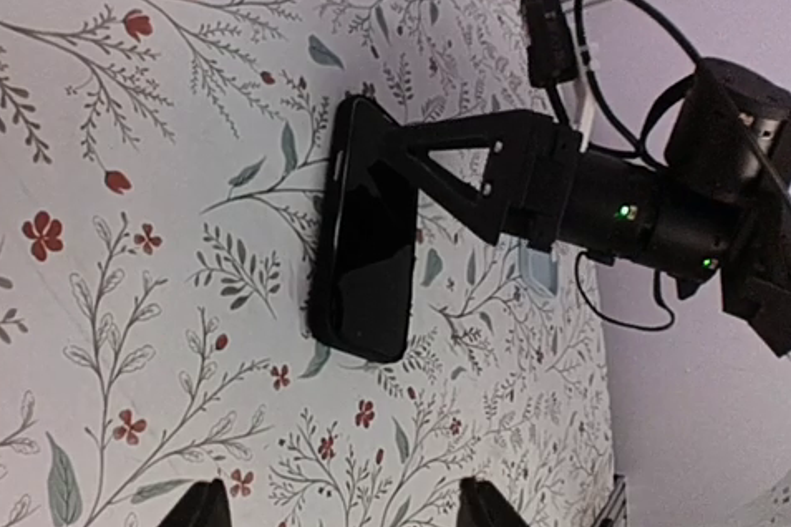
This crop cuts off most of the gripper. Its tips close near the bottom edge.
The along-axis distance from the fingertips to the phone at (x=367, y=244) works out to 221 mm.
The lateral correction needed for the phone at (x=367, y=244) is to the right.
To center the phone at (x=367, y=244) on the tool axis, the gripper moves 13 mm to the right and 63 mm down.
